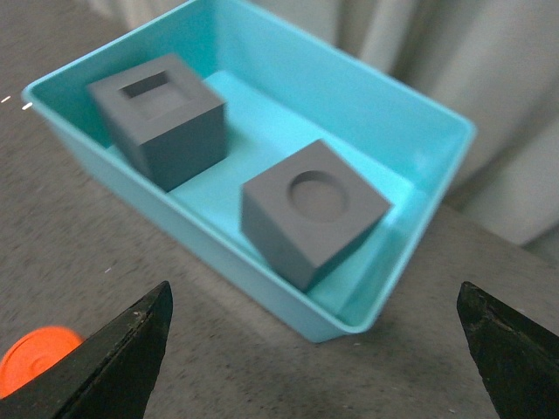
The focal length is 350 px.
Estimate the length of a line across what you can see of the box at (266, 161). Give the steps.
Real size ≈ 29.6 cm
Edge pixels: (81, 58), (416, 245)
Size in the image = √((416 − 81)² + (245 − 58)²) = 384 px
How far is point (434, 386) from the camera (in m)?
0.28
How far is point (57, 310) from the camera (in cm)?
26.8
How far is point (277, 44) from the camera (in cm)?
35.6
